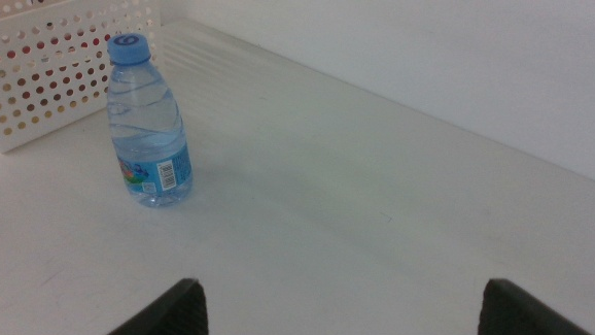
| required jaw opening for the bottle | 6.1 centimeters |
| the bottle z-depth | 40.6 centimeters |
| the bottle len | 16.6 centimeters |
